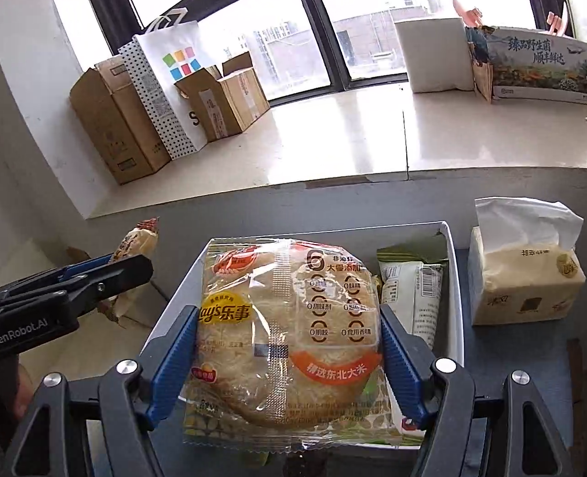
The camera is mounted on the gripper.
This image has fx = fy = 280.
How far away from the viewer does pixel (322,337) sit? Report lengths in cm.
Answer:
9.7
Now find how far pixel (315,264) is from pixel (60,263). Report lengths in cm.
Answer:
141.1
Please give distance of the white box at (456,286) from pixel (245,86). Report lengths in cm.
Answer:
76.6
